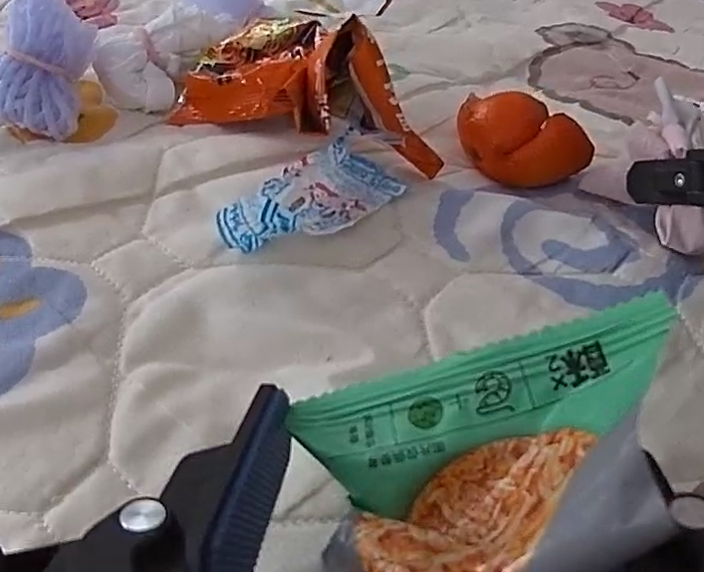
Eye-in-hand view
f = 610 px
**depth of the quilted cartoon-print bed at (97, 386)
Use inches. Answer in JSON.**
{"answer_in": 6.6}

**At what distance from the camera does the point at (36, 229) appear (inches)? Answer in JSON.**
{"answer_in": 8.5}

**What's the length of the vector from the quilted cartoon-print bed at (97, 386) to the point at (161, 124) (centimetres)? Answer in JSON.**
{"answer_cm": 17.4}

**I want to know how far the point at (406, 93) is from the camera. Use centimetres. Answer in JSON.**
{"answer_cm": 33.9}

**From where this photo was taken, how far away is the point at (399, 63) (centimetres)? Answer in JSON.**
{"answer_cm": 37.6}

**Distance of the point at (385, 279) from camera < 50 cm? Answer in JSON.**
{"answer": true}

